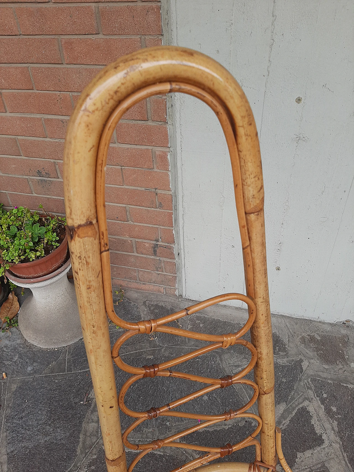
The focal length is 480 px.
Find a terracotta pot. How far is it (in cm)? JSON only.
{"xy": [42, 263], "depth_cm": 168.2}
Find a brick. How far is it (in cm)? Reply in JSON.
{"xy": [57, 20], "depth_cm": 147.5}
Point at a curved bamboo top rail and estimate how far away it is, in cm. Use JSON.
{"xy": [135, 81], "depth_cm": 81.2}
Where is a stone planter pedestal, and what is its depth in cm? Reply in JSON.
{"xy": [49, 309], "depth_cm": 184.4}
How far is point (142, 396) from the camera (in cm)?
166.4
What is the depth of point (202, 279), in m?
1.911
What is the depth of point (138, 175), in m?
1.693
